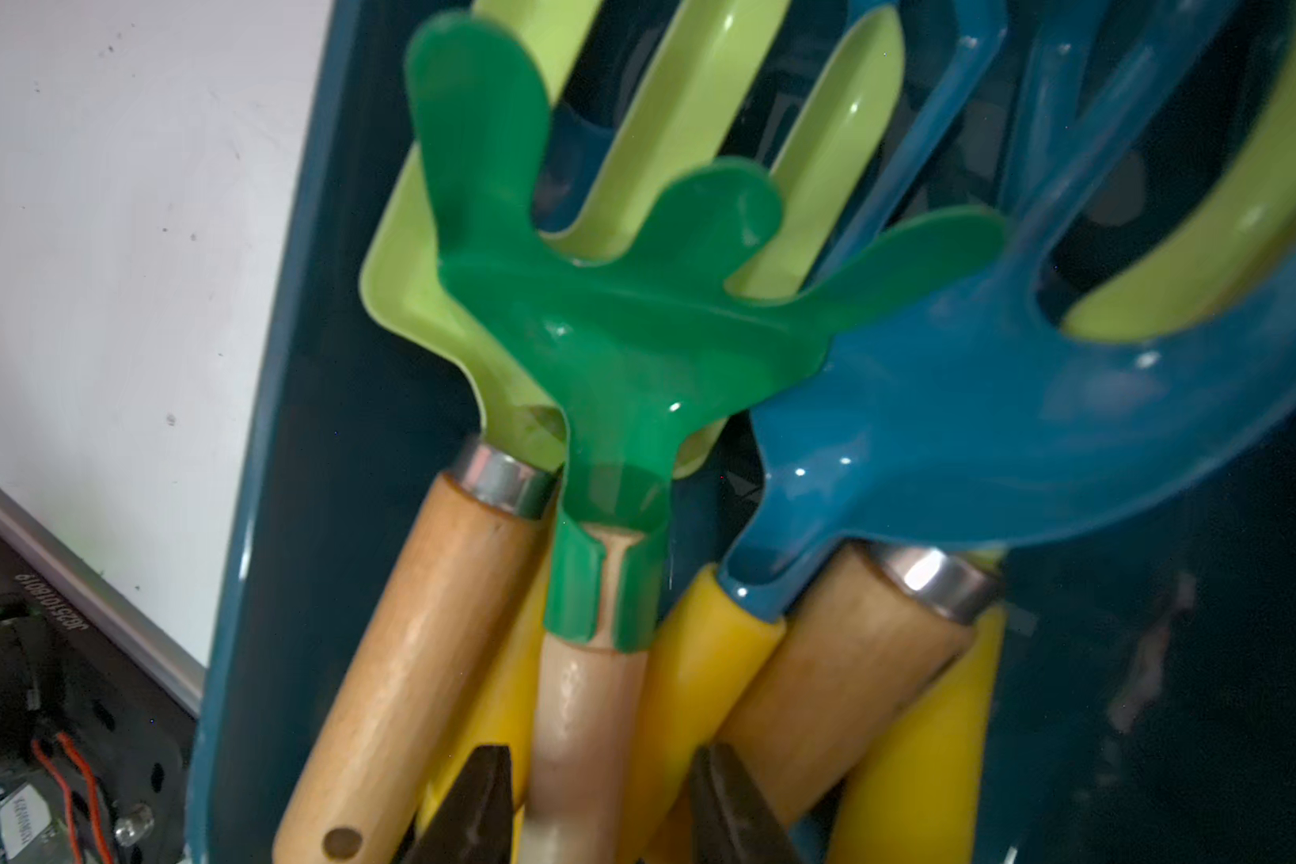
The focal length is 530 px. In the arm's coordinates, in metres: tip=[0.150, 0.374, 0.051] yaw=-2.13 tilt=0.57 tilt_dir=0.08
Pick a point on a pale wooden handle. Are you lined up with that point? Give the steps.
Pale wooden handle: pixel (578, 740)
Where the gripper would land: (620, 778)
Gap right in the picture ≈ 0.000 m
Gap up in the picture ≈ 0.014 m
Picture right, in the arm's axes = (cos(yaw), sin(yaw)) = (cos(-2.13), sin(-2.13)) = (-0.531, -0.848)
Picture up, in the arm's axes = (-sin(yaw), cos(yaw)) = (0.848, -0.531)
Move = gap right × picture right + gap up × picture up = 0.000 × (-0.531, -0.848) + 0.014 × (0.848, -0.531) = (0.012, -0.007) m
Target = tip + move = (0.150, 0.374) + (0.012, -0.007) = (0.162, 0.367) m
Length of the move = √(0.012² + (-0.007)²) = 0.014 m
Lined up (within 0.02 m)? 0.014 < 0.02, so yes
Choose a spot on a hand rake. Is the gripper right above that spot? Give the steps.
Hand rake: pixel (617, 329)
Where the gripper would land: (620, 778)
Gap right in the picture ≈ 0.002 m
Gap up in the picture ≈ 0.073 m
Picture right, in the arm's axes = (cos(yaw), sin(yaw)) = (cos(-2.13), sin(-2.13)) = (-0.531, -0.848)
Picture up, in the arm's axes = (-sin(yaw), cos(yaw)) = (0.848, -0.531)
Move = gap right × picture right + gap up × picture up = 0.002 × (-0.531, -0.848) + 0.073 × (0.848, -0.531) = (0.061, -0.040) m
Target = tip + move = (0.150, 0.374) + (0.061, -0.040) = (0.211, 0.334) m
Length of the move = √(0.061² + (-0.040)²) = 0.073 m
Lined up (within 0.02 m)? 0.073 ≥ 0.02, so no
